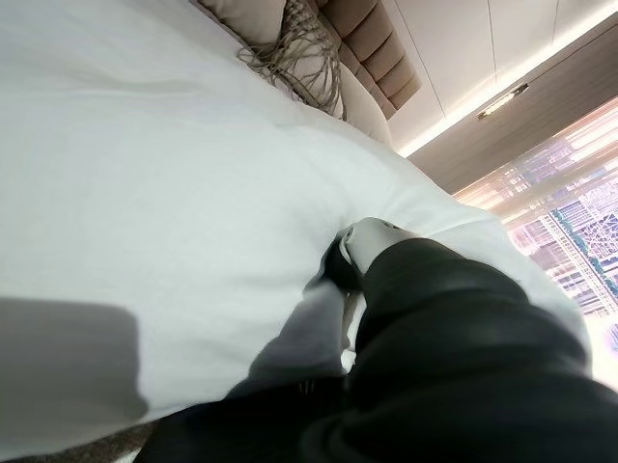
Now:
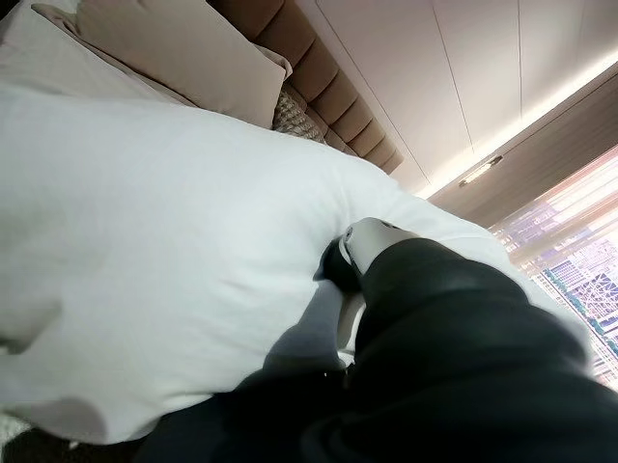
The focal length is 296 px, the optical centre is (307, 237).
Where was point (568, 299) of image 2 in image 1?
[572, 239]
